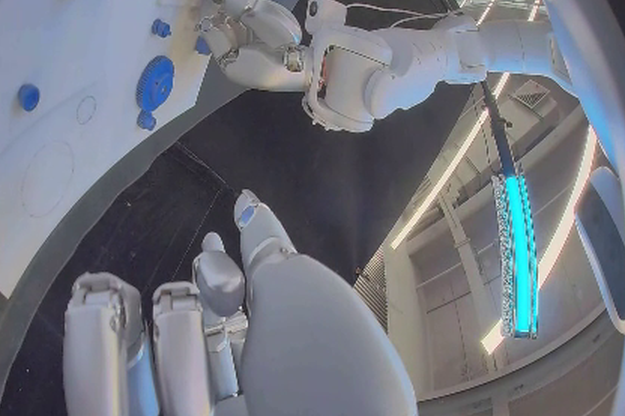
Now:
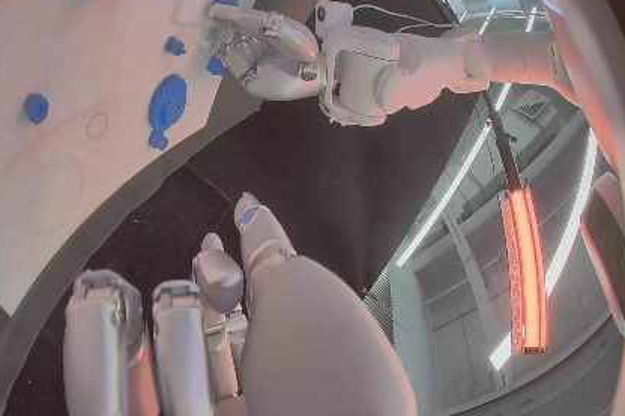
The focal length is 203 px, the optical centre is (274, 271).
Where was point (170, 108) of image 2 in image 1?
[157, 89]
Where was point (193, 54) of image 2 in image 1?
[179, 35]
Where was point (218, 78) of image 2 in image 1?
[206, 58]
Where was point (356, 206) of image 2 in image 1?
[350, 186]
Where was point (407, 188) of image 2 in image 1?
[401, 170]
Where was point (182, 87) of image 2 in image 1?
[169, 68]
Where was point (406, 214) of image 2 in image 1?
[400, 195]
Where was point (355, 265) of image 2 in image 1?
[348, 245]
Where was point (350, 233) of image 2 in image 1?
[343, 213]
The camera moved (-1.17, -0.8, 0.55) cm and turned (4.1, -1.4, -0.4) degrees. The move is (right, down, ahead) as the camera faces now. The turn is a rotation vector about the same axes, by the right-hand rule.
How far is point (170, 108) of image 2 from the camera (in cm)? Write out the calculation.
In image 1: (157, 89)
Lens distortion: too large to triangulate
Estimated depth ≈ 19.6 cm
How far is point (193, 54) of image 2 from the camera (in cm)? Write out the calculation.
In image 1: (179, 35)
Lens distortion: too large to triangulate
Estimated depth ≈ 18.7 cm
